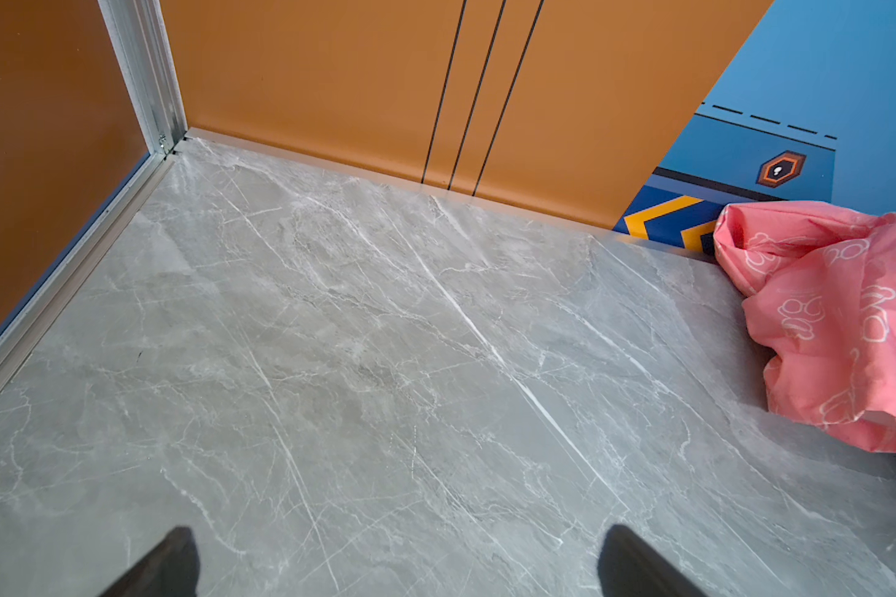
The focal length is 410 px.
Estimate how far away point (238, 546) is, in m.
0.279
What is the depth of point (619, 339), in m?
0.444
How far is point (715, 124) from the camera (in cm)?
46.6
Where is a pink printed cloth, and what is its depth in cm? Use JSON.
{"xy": [877, 296], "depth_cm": 35.8}
